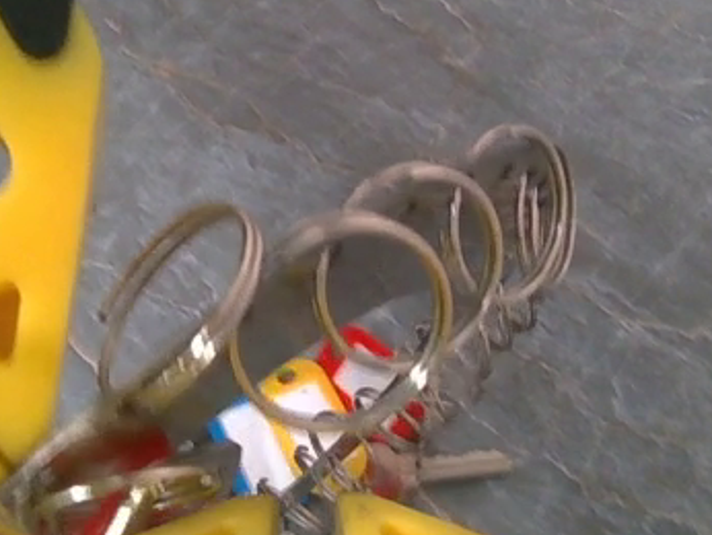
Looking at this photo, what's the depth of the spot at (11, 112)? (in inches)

2.3

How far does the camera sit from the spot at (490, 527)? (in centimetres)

22.9

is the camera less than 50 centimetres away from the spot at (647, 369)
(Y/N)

Y

